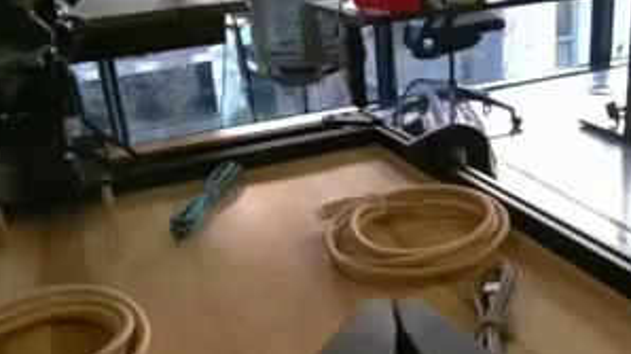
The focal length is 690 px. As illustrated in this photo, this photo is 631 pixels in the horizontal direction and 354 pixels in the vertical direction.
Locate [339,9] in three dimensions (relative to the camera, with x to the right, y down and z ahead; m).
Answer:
(0.091, -0.611, 2.539)

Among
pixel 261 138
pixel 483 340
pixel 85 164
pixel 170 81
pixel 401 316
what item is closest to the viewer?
pixel 401 316

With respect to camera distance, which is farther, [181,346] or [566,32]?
[566,32]

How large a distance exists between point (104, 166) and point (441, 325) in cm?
68.4

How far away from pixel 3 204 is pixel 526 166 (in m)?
2.72

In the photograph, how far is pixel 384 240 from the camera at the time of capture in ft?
1.84

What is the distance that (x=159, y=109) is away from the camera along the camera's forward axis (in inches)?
126.63

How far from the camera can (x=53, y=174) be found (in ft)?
2.33

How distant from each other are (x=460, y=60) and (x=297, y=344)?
12.153 ft

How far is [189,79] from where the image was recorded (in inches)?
127.51

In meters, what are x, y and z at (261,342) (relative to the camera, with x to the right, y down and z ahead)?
(-0.035, 0.107, 0.440)

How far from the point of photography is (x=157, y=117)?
3.22 metres

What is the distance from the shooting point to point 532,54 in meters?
4.14

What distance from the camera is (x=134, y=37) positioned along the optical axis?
106.2 centimetres

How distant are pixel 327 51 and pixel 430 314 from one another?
3086mm

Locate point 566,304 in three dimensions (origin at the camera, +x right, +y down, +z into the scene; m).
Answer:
(0.166, 0.084, 0.445)

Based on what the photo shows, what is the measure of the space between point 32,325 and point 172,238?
0.510 ft

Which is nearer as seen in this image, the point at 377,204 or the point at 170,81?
the point at 377,204

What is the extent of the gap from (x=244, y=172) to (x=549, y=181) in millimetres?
2393

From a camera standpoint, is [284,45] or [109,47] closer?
[109,47]

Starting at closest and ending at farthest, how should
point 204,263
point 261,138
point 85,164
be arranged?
point 204,263 < point 85,164 < point 261,138

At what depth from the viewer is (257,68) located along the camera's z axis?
3.23 meters

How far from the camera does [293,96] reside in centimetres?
338.8
